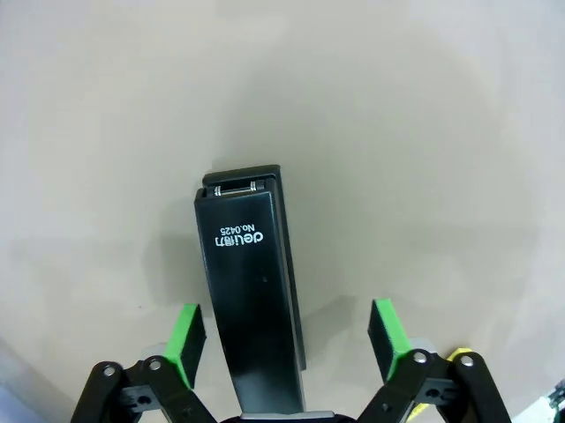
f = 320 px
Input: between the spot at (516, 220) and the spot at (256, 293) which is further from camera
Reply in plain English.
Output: As for the spot at (516, 220) and the spot at (256, 293), the farther away is the spot at (516, 220).
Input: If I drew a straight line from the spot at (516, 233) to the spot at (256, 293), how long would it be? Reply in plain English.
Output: The 3D distance between the spot at (516, 233) and the spot at (256, 293) comes to 15.0 cm.
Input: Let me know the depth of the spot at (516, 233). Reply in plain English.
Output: The z-distance from the camera to the spot at (516, 233) is 15.0 cm.
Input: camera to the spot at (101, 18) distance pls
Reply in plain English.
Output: The spot at (101, 18) sits 10.4 cm from the camera.
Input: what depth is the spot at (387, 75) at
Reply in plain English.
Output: From the viewpoint of this photo, the spot at (387, 75) is 11.9 cm away.
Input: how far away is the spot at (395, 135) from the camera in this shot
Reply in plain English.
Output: The estimated depth of the spot at (395, 135) from the camera is 12.9 cm.
